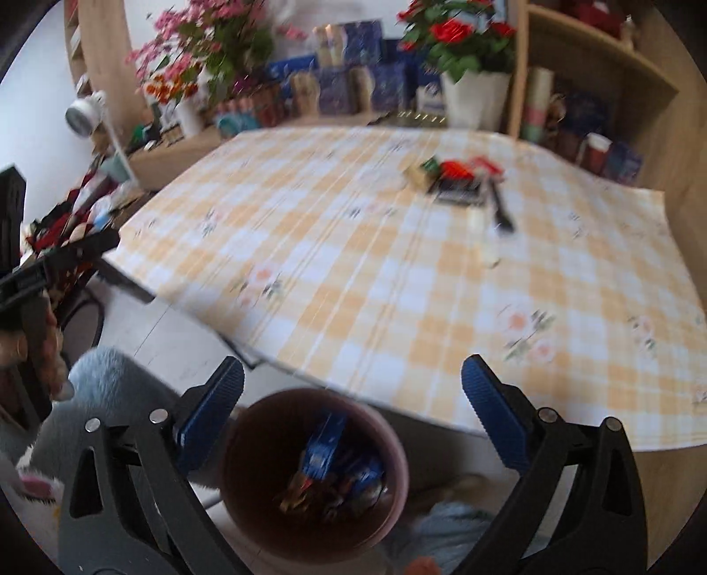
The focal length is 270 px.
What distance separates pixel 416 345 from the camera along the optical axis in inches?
8.81

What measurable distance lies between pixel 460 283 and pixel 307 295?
15.5 cm

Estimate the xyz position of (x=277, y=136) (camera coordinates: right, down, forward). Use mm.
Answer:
(-197, -380, 612)

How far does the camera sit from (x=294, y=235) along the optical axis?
33.3cm

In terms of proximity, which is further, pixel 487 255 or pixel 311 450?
pixel 311 450

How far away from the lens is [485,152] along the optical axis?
45.9cm

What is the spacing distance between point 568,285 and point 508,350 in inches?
5.01

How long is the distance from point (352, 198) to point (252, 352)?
24.7 centimetres

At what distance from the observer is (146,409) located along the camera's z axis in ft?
0.863

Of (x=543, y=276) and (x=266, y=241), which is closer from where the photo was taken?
(x=543, y=276)

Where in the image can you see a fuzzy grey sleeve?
(102, 381)

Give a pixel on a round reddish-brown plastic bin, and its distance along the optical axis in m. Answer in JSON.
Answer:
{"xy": [309, 469], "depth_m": 0.332}

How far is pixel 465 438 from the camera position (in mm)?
560

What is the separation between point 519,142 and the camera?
0.467 m

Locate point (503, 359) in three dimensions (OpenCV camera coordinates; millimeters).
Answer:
(129, 66, 203)

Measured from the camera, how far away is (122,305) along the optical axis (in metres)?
0.971

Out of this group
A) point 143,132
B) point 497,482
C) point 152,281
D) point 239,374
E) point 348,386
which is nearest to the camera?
point 239,374

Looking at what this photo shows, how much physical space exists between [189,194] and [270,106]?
1.646ft

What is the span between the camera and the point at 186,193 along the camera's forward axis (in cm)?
47.5
